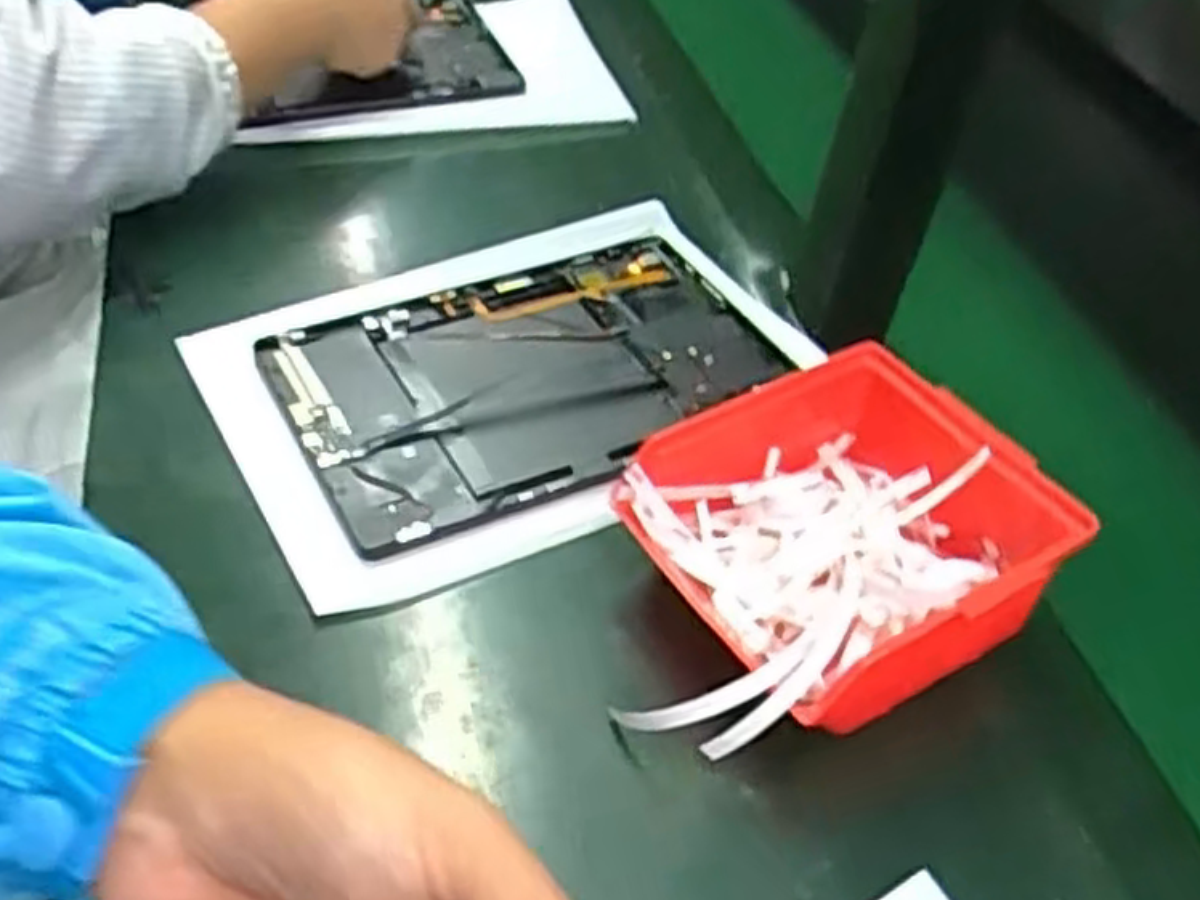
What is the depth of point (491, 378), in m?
0.54
